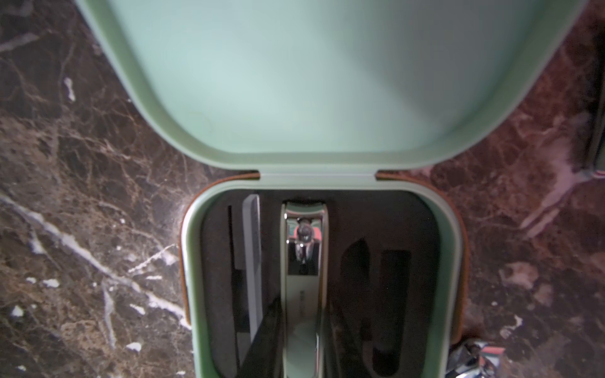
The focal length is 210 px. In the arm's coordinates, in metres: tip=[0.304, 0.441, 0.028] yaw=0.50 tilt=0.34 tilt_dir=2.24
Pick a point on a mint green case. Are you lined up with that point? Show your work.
Mint green case: pixel (448, 261)
Going straight down, the gripper lands at: (301, 315)
Gap right in the picture ≈ 0.063 m
Gap up in the picture ≈ 0.025 m
Picture right, in the arm's axes = (cos(yaw), sin(yaw)) = (cos(0.50), sin(0.50)) = (0.878, 0.479)
Picture up, in the arm's axes = (-sin(yaw), cos(yaw)) = (-0.479, 0.878)
Move = gap right × picture right + gap up × picture up = 0.063 × (0.878, 0.479) + 0.025 × (-0.479, 0.878) = (0.043, 0.052) m
Target = tip + move = (0.304, 0.441) + (0.043, 0.052) = (0.347, 0.493) m
Distance to move = √(0.043² + 0.052²) = 0.067 m
Lined up (within 0.02 m)? 0.067 ≥ 0.02, so no
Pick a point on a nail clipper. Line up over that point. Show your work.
Nail clipper: pixel (303, 294)
Going straight down, the gripper lands at: (301, 315)
Gap right in the picture ≈ 0.001 m
Gap up in the picture ≈ 0.015 m
Picture right, in the arm's axes = (cos(yaw), sin(yaw)) = (cos(0.50), sin(0.50)) = (0.878, 0.479)
Picture up, in the arm's axes = (-sin(yaw), cos(yaw)) = (-0.479, 0.878)
Move = gap right × picture right + gap up × picture up = 0.001 × (0.878, 0.479) + 0.015 × (-0.479, 0.878) = (-0.006, 0.014) m
Target = tip + move = (0.304, 0.441) + (-0.006, 0.014) = (0.298, 0.455) m
Distance to move = √((-0.006)² + 0.014²) = 0.015 m
Lined up before moving (within 0.02 m)? 0.015 < 0.02, so yes
